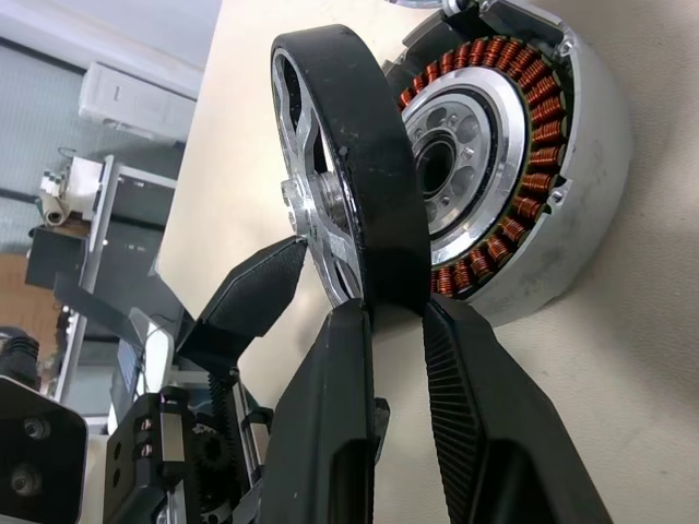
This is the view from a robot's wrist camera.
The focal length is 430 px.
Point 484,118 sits 5 in from the camera.
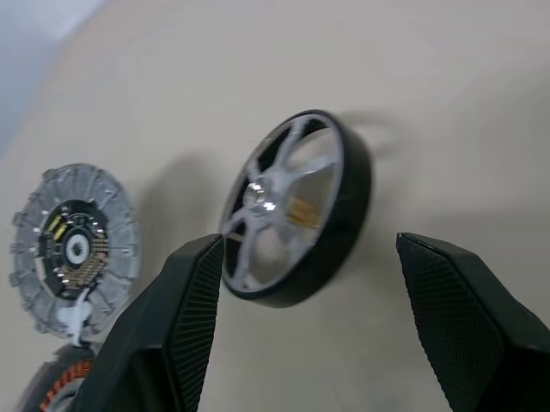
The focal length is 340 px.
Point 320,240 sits 4 in from the camera.
